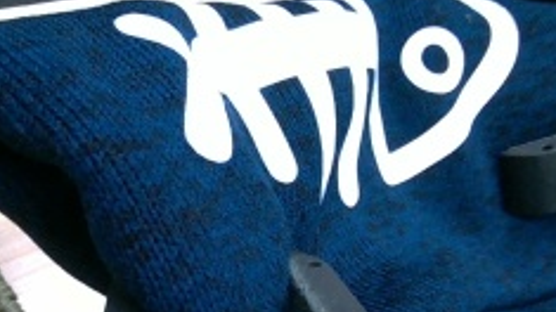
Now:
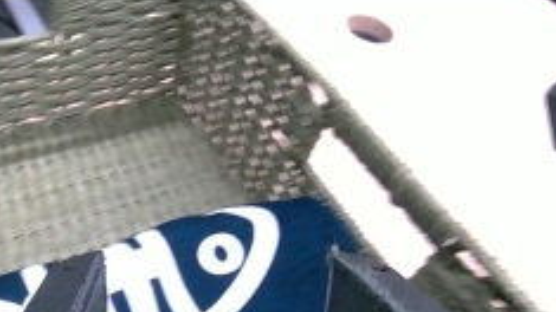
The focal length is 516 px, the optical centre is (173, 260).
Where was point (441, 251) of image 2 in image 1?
out of view
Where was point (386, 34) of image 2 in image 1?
hidden
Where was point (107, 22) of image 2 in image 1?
out of view
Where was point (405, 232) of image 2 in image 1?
hidden
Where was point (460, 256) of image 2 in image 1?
out of view
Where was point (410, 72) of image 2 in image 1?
hidden
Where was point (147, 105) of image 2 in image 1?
out of view
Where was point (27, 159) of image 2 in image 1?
out of view
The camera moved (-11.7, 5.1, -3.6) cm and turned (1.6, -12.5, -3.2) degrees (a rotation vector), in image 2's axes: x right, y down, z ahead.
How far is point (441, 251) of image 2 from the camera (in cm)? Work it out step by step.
Match in image 1: out of view, so can't triangulate
Estimated depth ~ 20.8 cm
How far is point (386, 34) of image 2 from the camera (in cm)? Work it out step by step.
Match in image 1: hidden, so can't triangulate
Estimated depth ~ 49.5 cm
